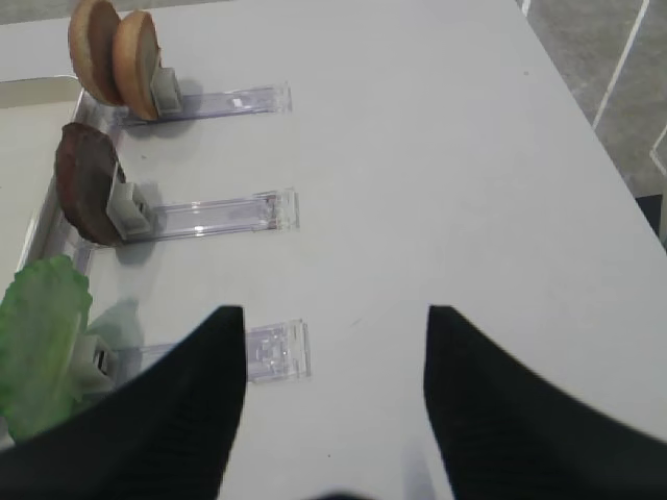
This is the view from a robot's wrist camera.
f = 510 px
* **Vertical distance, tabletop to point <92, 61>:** 0.083m
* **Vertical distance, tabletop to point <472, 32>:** 0.000m
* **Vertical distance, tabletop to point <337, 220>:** 0.000m
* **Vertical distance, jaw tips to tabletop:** 0.209m
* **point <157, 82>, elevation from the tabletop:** 0.040m
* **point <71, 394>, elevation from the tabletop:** 0.022m
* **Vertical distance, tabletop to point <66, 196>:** 0.078m
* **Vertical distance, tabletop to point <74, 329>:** 0.044m
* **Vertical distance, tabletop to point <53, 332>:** 0.058m
